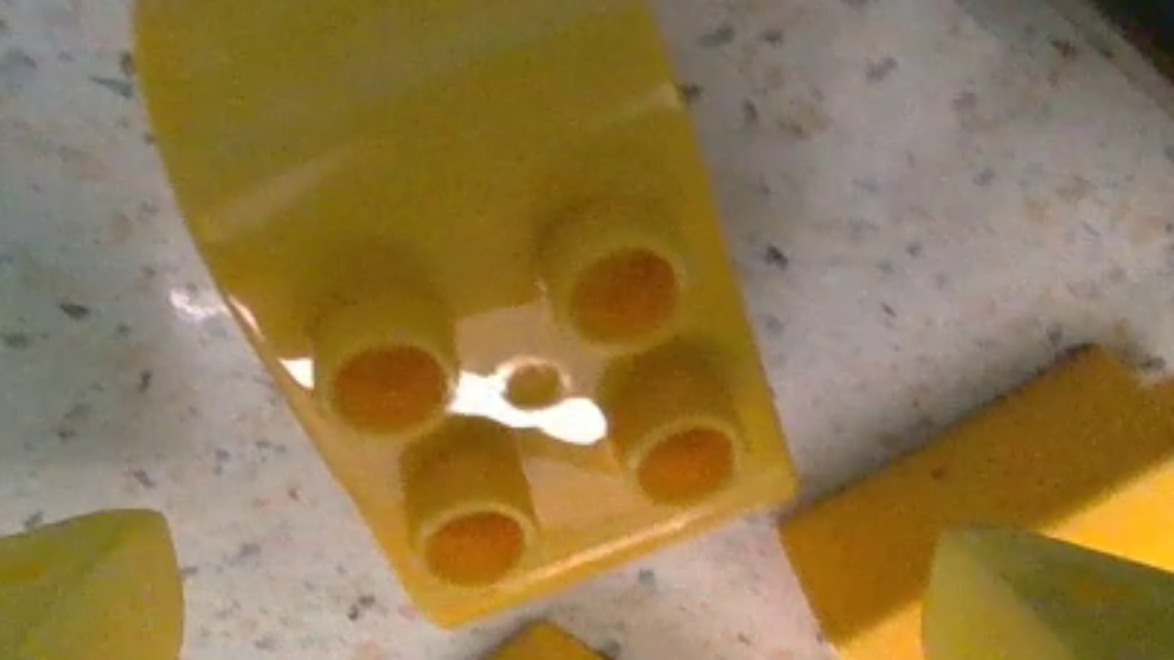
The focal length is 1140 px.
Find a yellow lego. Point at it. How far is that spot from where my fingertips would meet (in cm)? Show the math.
Where the fingertips would meet: pixel (549, 580), depth: about 9.3 cm
Yellow lego: pixel (422, 129), depth: about 7.0 cm
Forward = object depth - fingertip depth = 7.0 - 9.3 = -2.3 cm
Right of the fingertips: about -0.8 cm
Down from the fingertips: about -3.6 cm
Total distance = sqrt(forward^2 + right^2 + down^2) = sqrt((-2.3)^2 + (-0.8)^2 + (-3.6)^2) = 4.3 cm
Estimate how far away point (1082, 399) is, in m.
0.110
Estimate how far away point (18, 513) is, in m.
0.101
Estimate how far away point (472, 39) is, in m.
0.070
